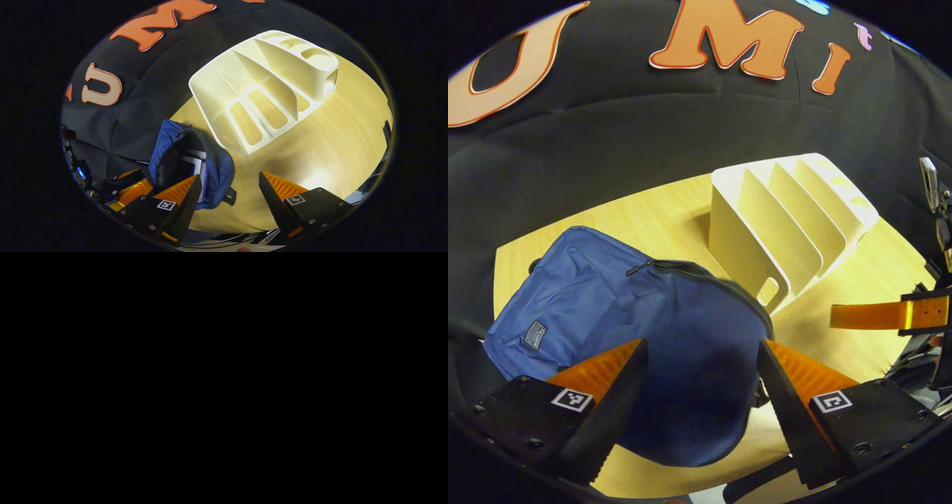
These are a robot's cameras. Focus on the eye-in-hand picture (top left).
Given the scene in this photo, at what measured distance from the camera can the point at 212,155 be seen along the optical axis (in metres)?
0.29

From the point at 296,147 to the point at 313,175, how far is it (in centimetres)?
10.0

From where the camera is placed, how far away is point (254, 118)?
32.8cm

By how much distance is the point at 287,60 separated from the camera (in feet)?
0.67

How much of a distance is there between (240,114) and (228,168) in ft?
0.64

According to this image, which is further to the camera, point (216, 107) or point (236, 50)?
point (216, 107)

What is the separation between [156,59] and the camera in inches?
11.46

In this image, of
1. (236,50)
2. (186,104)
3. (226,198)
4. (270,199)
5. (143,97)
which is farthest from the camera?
(186,104)

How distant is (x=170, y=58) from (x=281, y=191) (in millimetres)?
521

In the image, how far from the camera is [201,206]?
0.28 metres

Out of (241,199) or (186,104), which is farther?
(186,104)

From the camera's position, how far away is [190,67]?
0.40 metres

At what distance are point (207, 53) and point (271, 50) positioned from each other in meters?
0.27

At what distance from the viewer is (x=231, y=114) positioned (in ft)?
1.23

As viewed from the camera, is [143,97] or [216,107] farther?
[143,97]

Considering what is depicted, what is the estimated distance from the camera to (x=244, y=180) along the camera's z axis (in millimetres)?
287

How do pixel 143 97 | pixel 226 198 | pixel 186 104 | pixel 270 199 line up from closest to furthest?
pixel 270 199
pixel 226 198
pixel 143 97
pixel 186 104

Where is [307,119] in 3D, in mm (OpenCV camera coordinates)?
(227, -29, 247)

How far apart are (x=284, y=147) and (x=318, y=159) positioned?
0.10 meters

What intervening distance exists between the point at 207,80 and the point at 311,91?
29.7 centimetres

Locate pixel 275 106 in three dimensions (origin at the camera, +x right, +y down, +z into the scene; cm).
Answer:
(14.9, -7.3, 30.1)

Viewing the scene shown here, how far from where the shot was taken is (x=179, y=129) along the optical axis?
352 mm

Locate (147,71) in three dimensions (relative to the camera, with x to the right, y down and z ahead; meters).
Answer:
(-0.313, -0.264, 0.321)
